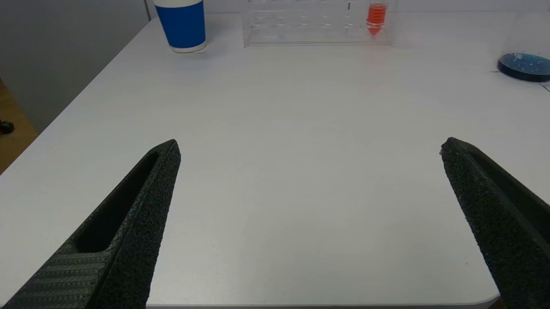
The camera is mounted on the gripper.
Along the viewing direction, how far away is point 264,23 in millimetres? No need to be exact.
about 543 millimetres

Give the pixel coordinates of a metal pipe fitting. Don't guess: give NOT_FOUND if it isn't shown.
NOT_FOUND

depth check: the red tube beyond point 410,154? True or false? Don't guess: give NOT_FOUND if it isn't shown.
true

